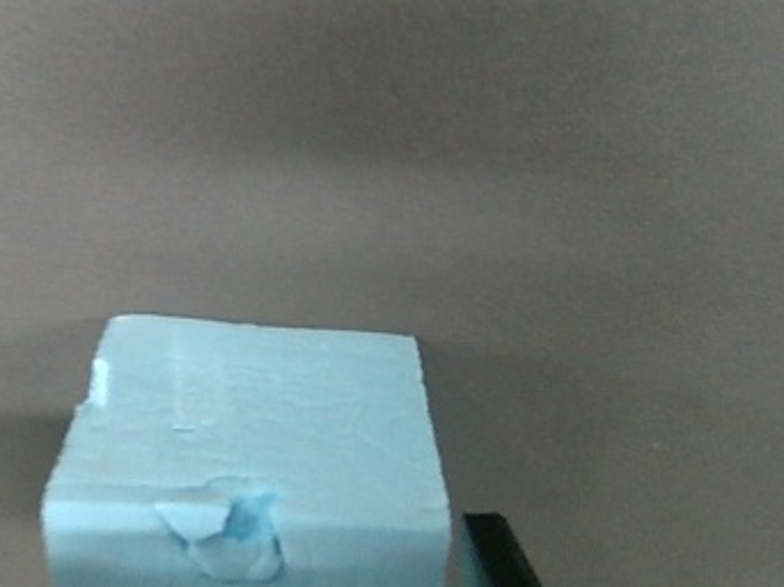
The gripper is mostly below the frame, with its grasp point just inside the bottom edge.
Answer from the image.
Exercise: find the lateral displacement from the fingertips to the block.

right: 0.5 cm

